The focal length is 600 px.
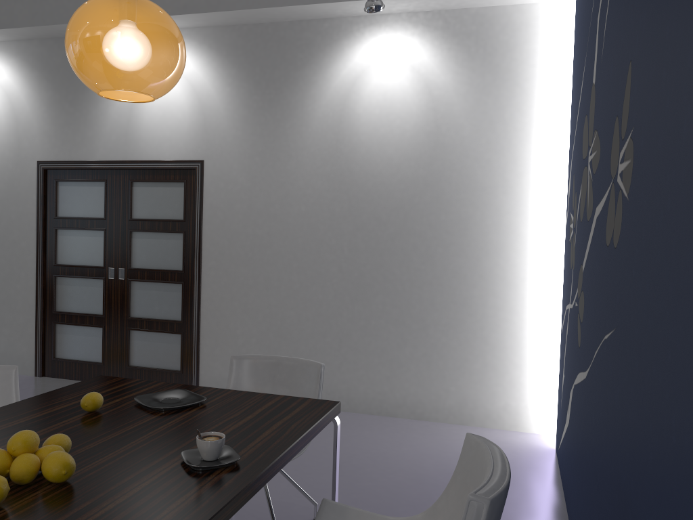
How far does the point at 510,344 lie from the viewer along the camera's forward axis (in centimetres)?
455

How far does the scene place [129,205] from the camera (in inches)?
214

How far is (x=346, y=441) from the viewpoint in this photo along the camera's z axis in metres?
4.21

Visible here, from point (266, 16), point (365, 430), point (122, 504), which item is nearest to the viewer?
point (122, 504)

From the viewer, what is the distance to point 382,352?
4.83 meters

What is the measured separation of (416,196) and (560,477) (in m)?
2.23

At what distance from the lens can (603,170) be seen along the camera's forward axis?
93.2 inches

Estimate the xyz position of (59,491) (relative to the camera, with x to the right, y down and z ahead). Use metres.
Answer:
(-0.71, 0.57, 1.49)

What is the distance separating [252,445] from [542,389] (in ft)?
10.5

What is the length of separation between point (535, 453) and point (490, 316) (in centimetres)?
103

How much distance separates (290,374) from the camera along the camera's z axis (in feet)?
10.1

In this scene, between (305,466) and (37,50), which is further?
(37,50)

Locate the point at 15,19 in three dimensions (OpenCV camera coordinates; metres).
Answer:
(-2.95, -2.14, 5.35)

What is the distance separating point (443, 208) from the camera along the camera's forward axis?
4.66 metres

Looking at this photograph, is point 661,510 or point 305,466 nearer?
point 661,510

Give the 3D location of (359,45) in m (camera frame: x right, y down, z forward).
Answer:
(0.10, -1.71, 4.80)

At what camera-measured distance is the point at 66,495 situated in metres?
1.47

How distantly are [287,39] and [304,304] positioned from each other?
220cm

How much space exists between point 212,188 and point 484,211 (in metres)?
2.32

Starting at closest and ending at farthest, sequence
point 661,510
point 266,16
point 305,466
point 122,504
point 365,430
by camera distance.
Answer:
point 661,510 → point 122,504 → point 305,466 → point 365,430 → point 266,16

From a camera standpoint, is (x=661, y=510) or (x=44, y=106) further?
(x=44, y=106)

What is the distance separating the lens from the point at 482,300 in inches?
181

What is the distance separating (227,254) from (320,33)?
1998 millimetres
